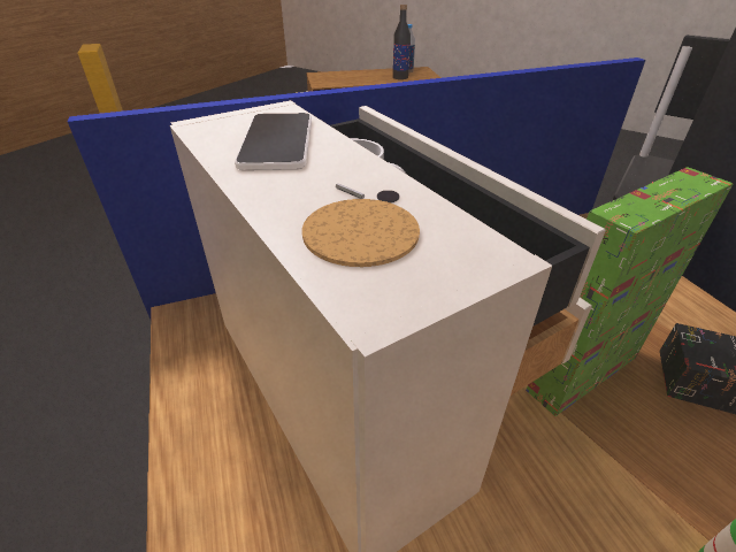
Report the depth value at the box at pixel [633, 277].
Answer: ~48.4 cm.
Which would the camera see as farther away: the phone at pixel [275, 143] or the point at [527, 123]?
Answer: The point at [527, 123].
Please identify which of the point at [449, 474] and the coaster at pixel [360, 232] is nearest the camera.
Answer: The coaster at pixel [360, 232].
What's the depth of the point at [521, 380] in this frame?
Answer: ~48.2 cm.
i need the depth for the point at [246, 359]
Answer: ~65.8 cm.
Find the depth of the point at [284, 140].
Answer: ~47.9 cm.
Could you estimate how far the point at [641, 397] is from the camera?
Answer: ~63.4 cm.
